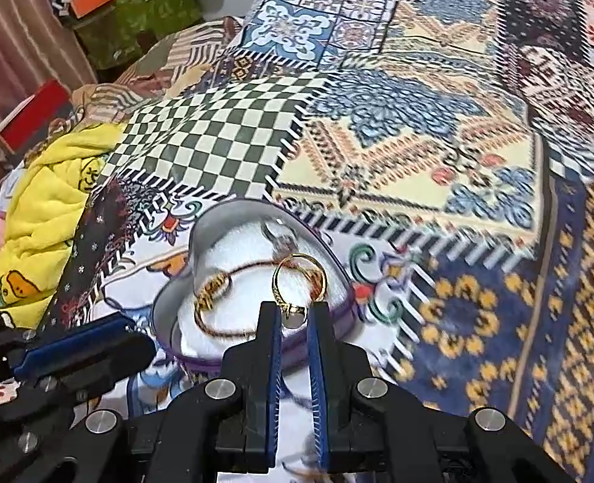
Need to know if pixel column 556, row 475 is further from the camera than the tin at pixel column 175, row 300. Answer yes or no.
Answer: No
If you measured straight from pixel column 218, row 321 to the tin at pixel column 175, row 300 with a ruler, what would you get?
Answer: Straight line: 27 mm.
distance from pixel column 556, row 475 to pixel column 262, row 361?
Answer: Roughly 73 mm in a straight line.
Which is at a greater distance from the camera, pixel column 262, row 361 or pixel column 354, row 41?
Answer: pixel column 354, row 41
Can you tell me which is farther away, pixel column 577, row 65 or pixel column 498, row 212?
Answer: My answer is pixel column 577, row 65.
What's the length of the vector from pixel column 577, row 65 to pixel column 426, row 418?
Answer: Best guess: 558 mm.
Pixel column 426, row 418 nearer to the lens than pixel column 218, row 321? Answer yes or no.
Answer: Yes
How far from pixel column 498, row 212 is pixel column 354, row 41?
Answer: Roughly 427 mm.
